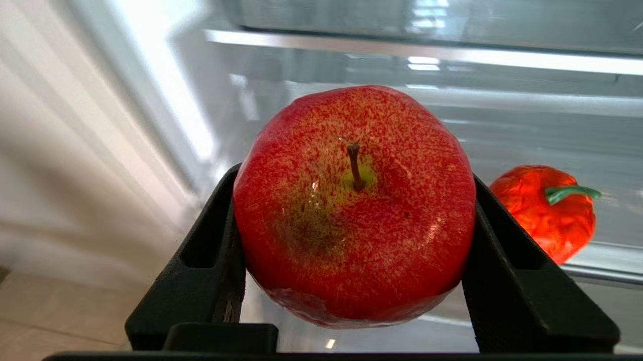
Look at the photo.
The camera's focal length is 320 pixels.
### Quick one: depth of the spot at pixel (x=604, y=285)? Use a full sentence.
The distance between the lens and the spot at pixel (x=604, y=285) is 30.6 cm.

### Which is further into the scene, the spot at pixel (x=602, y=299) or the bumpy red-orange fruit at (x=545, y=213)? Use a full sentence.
When the spot at pixel (x=602, y=299) and the bumpy red-orange fruit at (x=545, y=213) are compared by camera distance, the farther is the spot at pixel (x=602, y=299).

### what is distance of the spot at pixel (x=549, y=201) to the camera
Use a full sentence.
The spot at pixel (x=549, y=201) has a depth from the camera of 21.9 cm.

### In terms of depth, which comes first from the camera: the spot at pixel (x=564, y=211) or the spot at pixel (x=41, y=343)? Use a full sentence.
Between the spot at pixel (x=564, y=211) and the spot at pixel (x=41, y=343), the one closer to the camera is the spot at pixel (x=564, y=211).

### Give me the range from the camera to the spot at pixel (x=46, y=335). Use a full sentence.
As far as I can tell, the spot at pixel (x=46, y=335) is 113.8 cm from the camera.

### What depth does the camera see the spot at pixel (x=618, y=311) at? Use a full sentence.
The spot at pixel (x=618, y=311) appears at a camera distance of 29.4 cm.

